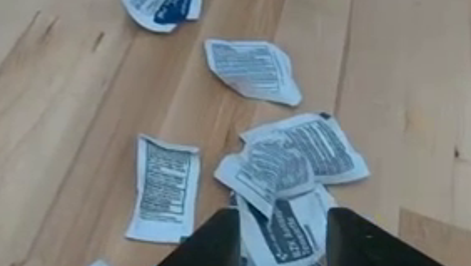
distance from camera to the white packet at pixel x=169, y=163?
26 cm

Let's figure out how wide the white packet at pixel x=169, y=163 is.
3 cm

